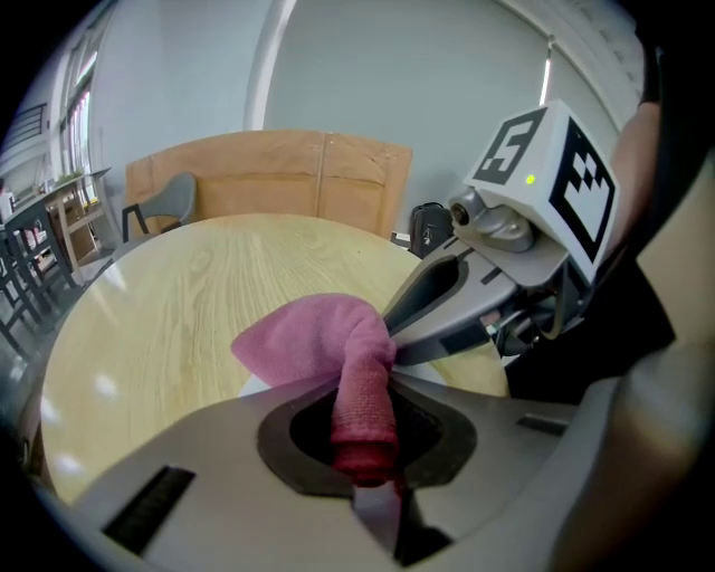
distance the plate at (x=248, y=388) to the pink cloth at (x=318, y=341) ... 6 cm
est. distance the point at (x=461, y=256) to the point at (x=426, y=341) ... 7 cm
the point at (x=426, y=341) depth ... 10 cm
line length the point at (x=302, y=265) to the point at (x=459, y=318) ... 21 cm
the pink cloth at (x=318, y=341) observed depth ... 11 cm
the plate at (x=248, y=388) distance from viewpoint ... 9 cm
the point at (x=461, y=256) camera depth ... 11 cm
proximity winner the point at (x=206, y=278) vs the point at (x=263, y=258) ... the point at (x=206, y=278)
